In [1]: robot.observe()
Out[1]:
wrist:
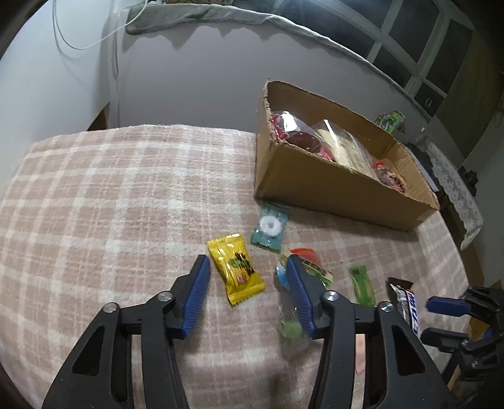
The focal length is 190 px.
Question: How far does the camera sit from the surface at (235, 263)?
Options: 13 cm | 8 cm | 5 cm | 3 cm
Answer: 13 cm

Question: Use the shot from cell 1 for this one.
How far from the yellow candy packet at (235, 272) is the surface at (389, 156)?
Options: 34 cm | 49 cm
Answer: 34 cm

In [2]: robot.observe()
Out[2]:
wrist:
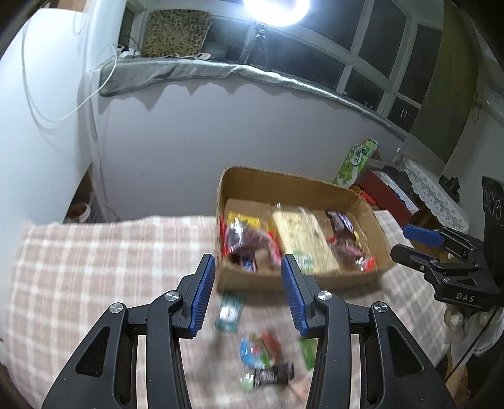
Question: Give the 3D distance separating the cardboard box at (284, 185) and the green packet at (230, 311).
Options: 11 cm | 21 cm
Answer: 21 cm

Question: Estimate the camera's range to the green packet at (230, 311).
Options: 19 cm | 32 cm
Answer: 19 cm

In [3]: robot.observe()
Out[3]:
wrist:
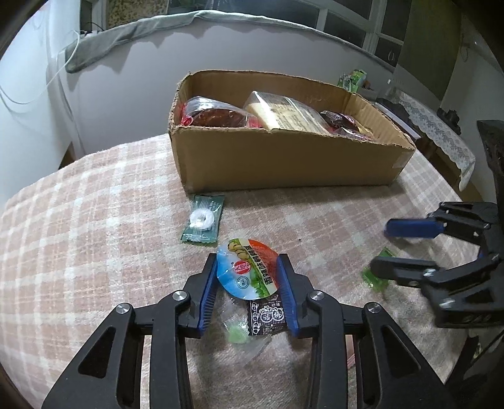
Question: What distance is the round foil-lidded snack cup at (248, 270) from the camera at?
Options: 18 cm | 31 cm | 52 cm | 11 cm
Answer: 11 cm

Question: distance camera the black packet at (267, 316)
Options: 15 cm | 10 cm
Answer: 10 cm

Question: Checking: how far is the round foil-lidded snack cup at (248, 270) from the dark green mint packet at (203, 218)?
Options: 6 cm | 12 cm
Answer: 6 cm

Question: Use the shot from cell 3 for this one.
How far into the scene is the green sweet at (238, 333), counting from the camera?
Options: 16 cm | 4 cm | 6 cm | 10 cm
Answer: 10 cm

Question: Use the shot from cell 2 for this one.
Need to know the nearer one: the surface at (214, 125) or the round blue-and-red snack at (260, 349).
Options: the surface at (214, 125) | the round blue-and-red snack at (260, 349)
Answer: the round blue-and-red snack at (260, 349)

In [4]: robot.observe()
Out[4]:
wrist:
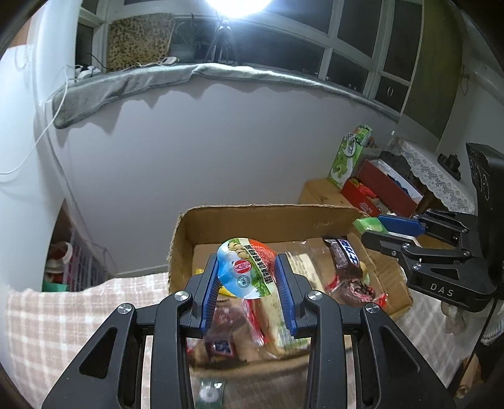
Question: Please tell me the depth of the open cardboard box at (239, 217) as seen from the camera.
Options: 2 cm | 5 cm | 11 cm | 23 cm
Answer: 23 cm

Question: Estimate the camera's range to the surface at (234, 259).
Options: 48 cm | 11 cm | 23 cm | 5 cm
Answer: 11 cm

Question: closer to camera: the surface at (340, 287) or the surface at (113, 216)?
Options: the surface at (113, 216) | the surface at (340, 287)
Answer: the surface at (340, 287)

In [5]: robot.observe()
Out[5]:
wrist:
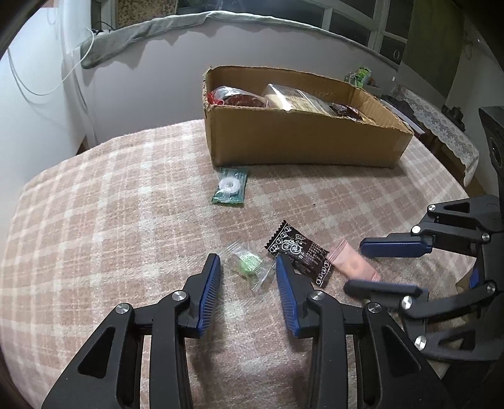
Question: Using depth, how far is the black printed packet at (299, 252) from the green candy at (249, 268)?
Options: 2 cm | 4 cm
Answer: 4 cm

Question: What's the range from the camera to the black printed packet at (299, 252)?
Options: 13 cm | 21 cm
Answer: 13 cm

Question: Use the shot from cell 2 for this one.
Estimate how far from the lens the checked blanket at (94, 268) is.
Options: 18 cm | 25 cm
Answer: 18 cm

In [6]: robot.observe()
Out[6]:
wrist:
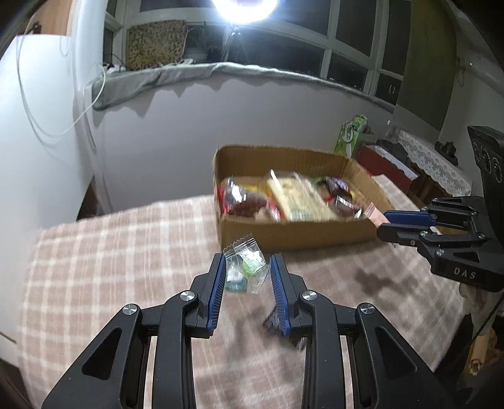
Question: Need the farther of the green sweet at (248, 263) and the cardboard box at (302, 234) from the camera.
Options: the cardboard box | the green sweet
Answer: the cardboard box

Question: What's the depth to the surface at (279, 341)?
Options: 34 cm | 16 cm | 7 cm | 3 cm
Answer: 16 cm

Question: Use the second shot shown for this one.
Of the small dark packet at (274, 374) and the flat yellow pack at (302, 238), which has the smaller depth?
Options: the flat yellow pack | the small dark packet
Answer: the small dark packet

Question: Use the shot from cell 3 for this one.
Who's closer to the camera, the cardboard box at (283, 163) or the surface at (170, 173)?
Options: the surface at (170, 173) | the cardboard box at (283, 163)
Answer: the cardboard box at (283, 163)

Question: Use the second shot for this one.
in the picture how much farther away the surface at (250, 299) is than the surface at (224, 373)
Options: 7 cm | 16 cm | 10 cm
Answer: 7 cm

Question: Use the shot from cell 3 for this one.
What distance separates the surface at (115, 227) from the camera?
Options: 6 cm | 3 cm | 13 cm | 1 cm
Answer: 13 cm

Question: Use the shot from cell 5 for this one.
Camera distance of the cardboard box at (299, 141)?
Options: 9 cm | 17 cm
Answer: 17 cm

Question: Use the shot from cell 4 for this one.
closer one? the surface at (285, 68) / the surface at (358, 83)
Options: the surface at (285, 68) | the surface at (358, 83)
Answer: the surface at (285, 68)

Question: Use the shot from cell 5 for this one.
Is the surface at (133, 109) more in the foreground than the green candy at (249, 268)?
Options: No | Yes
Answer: No

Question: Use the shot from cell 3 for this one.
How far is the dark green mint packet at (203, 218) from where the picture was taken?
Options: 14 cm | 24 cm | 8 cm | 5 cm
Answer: 14 cm

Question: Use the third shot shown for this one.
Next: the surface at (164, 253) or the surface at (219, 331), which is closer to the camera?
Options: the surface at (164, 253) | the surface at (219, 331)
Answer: the surface at (219, 331)

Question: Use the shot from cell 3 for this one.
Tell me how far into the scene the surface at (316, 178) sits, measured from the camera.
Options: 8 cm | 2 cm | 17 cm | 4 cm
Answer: 17 cm

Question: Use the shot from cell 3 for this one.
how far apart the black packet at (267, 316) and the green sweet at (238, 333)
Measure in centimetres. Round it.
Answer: 2 cm

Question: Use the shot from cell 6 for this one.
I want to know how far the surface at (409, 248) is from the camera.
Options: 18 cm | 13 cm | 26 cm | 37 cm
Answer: 26 cm

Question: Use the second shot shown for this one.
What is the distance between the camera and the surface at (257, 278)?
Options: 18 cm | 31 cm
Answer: 18 cm

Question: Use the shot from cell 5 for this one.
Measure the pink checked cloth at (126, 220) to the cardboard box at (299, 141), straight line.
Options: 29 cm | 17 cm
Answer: 17 cm

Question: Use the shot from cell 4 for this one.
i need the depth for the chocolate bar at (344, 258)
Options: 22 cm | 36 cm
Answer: 22 cm

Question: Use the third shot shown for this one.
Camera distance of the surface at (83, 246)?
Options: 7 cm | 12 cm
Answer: 12 cm

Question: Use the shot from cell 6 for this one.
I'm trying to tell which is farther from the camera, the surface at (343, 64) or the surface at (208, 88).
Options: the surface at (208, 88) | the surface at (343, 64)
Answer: the surface at (343, 64)

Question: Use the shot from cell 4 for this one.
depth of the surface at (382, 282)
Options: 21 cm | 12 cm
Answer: 21 cm

